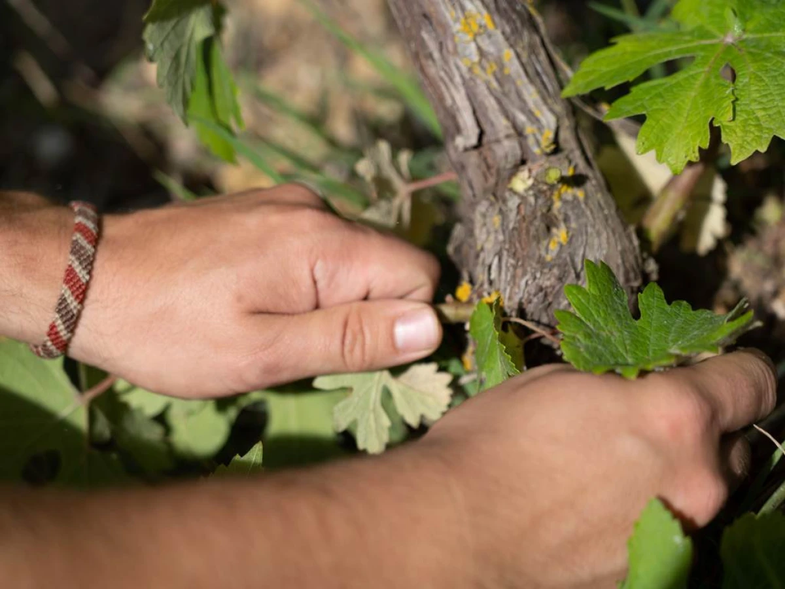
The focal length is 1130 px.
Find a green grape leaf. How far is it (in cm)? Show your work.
Location: (643, 335)
Edges: (560, 322), (756, 326)
Span in pixels = √((756 − 560)² + (326 − 322)²) = 196 px
True span ≈ 6.8 cm
Distance = focal length × true span / span in pixels = 1130 × 6.8 / 196 = 39.2 cm
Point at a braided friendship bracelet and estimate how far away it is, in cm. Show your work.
Location: (72, 281)
Edges: (53, 356), (91, 204)
Span in pixels = √((91 − 53)² + (356 − 204)²) = 157 px
True span ≈ 6.2 cm
Distance = focal length × true span / span in pixels = 1130 × 6.2 / 157 = 44.6 cm
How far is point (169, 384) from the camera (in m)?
0.454
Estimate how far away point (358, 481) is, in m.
0.347
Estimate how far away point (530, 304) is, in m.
0.462
